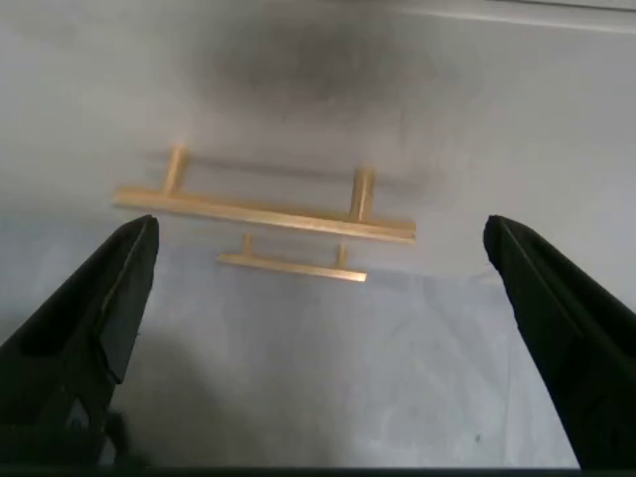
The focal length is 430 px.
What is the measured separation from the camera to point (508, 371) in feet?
1.99

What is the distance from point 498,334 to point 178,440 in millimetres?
481

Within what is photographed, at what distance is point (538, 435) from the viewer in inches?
23.30

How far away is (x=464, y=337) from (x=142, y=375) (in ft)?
1.52

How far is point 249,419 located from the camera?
1.991ft

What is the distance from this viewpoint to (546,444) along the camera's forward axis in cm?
58.9

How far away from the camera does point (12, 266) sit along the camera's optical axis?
62.5cm

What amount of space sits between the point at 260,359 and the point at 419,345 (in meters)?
0.23

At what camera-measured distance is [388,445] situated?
590mm

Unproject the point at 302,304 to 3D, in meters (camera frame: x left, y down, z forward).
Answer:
(0.023, 0.095, 0.625)

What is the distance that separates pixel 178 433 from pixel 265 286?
0.810 ft

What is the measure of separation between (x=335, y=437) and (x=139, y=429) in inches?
11.20

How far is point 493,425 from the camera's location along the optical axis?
1.950 feet

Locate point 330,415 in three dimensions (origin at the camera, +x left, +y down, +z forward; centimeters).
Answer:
(-1.7, 24.4, 59.9)

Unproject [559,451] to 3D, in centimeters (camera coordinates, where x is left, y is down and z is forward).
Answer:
(-32.3, 28.5, 59.5)

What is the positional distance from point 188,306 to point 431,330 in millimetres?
349

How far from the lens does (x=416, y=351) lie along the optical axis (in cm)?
61.4

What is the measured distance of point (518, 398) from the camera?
0.60 m
